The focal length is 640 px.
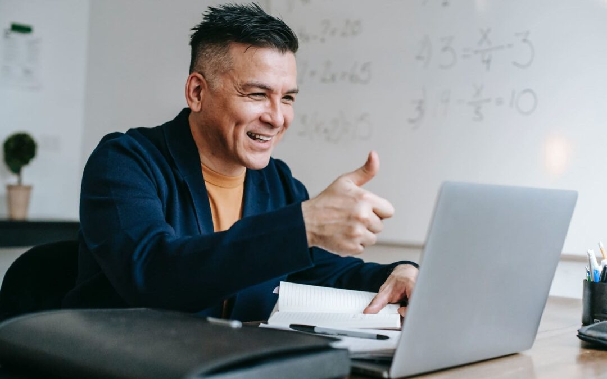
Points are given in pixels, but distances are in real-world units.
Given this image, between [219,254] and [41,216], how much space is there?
2.53m

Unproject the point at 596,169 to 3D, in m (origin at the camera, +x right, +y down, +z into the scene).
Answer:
(0.93, -0.06, 2.03)

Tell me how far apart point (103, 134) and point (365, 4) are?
1.52m

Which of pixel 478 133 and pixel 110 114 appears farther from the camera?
pixel 110 114

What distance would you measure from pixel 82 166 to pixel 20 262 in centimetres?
216

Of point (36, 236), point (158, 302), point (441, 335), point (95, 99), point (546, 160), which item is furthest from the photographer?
point (95, 99)

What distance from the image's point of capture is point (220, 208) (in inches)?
56.7

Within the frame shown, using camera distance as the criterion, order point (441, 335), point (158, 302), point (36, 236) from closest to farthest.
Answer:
point (441, 335), point (158, 302), point (36, 236)

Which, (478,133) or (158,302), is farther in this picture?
(478,133)

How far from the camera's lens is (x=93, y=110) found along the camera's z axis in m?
3.27

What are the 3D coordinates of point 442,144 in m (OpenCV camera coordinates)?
(0.50, -0.16, 2.32)

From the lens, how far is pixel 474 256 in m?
0.72

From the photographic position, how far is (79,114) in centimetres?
328

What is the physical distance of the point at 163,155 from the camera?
132 cm

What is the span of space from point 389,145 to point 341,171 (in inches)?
9.3

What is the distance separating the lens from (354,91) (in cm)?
255

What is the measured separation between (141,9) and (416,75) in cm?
153

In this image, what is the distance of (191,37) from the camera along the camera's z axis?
4.95ft

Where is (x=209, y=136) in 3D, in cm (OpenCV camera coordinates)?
(-21, -12, 144)

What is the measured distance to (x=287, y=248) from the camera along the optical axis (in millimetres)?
824

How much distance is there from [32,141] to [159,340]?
2.61 metres

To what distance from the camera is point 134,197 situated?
1.07m

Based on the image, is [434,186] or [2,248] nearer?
[434,186]
